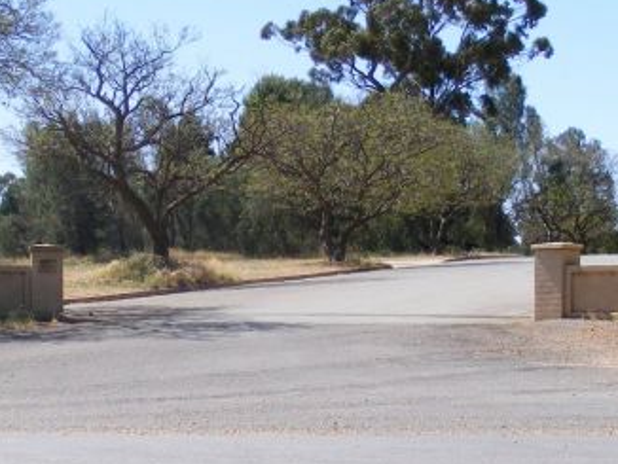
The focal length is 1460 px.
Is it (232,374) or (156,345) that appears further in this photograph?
(156,345)

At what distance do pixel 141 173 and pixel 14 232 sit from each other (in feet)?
90.2

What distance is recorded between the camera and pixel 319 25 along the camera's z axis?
7689cm

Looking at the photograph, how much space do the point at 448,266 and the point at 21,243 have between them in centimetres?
2487

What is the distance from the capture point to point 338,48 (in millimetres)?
74804

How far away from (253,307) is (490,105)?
48023 millimetres

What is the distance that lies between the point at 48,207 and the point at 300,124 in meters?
19.3

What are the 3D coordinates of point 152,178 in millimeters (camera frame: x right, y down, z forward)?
(-4614, -1558, 43292)

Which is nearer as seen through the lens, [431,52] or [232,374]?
[232,374]

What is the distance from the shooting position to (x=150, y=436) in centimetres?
1346

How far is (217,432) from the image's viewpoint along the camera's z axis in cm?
1376

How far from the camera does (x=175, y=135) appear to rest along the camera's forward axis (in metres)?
42.7

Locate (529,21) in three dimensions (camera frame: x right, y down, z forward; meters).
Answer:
(11.38, -10.81, 76.55)

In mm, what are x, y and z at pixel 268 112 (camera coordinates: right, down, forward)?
(-1292, -3757, 46555)

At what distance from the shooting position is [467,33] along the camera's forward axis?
248 ft

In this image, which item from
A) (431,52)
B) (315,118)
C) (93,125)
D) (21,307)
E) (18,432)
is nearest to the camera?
(18,432)

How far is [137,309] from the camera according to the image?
3290 centimetres

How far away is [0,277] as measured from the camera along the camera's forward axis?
29.6 meters

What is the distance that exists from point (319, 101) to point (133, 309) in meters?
40.2

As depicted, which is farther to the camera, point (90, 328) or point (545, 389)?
point (90, 328)

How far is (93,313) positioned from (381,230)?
39909 millimetres

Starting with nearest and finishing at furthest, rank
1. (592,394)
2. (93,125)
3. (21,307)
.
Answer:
(592,394) → (21,307) → (93,125)

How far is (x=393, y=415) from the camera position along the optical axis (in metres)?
15.0
